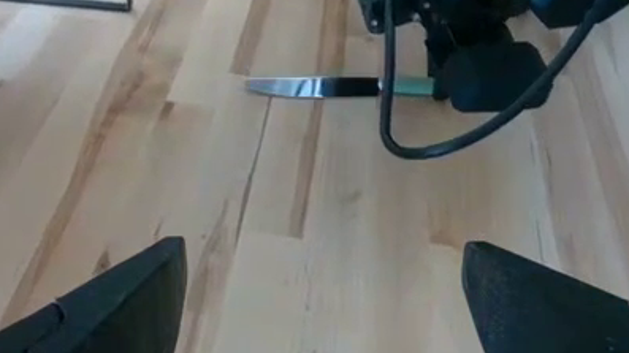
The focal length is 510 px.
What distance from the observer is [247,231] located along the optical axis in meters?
0.354

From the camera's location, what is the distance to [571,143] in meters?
0.431

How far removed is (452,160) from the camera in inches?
16.09

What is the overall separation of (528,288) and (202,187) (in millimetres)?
310

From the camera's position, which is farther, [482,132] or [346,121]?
[346,121]

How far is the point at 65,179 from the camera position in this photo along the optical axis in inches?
14.38

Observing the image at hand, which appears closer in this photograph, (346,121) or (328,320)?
(328,320)

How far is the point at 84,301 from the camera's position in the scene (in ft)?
0.241

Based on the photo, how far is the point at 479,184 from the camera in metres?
0.397

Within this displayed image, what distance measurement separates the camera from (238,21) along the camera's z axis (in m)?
0.493

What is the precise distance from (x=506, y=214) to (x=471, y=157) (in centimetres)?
5.5

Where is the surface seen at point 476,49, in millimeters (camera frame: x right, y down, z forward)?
(110, -87, 357)

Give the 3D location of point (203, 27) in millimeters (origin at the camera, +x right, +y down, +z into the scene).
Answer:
(-107, -143, 484)

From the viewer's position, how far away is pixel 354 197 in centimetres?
38.1

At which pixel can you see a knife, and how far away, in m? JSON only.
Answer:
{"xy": [300, 89], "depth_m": 0.443}

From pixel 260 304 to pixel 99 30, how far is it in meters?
0.312

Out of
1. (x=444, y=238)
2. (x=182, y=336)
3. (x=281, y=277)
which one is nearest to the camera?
(x=182, y=336)

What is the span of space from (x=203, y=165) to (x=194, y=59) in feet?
0.400
